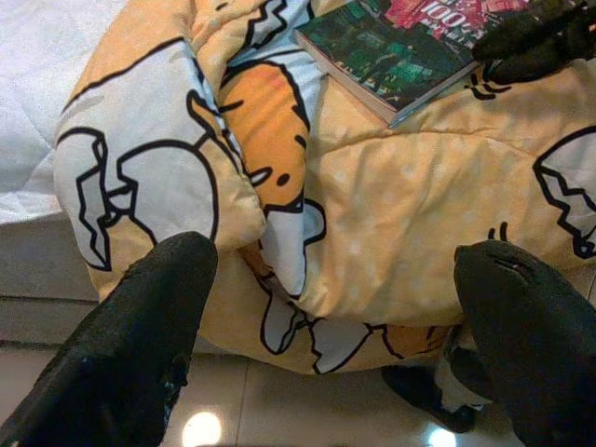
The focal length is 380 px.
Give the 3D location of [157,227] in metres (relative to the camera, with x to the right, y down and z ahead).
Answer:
(-0.122, 0.002, 0.319)

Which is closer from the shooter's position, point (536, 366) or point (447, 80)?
point (536, 366)

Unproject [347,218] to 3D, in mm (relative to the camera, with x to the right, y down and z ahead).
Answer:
(40, -6, 333)

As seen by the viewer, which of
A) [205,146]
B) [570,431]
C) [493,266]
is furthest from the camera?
[205,146]

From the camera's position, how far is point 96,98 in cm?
32.0

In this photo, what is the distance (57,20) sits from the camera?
435 mm

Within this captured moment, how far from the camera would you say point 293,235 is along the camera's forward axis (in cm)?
31.5

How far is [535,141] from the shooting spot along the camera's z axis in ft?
1.055

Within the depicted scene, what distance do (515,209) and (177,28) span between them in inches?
13.24

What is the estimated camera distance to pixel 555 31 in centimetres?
30.9

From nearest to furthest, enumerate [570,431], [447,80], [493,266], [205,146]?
1. [570,431]
2. [493,266]
3. [205,146]
4. [447,80]

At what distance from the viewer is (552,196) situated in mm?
330

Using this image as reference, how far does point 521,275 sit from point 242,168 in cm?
25.5

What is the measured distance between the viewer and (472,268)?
9.3cm

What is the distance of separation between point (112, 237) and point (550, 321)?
342 mm

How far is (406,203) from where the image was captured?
0.327m

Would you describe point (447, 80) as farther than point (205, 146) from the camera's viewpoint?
Yes

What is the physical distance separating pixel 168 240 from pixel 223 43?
28.2 cm

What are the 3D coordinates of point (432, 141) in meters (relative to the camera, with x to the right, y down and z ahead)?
(0.113, -0.073, 0.328)

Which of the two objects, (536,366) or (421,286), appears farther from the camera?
(421,286)

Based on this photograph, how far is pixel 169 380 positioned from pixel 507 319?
2.72 inches

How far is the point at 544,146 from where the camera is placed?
12.81 inches

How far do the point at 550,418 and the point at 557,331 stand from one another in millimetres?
15
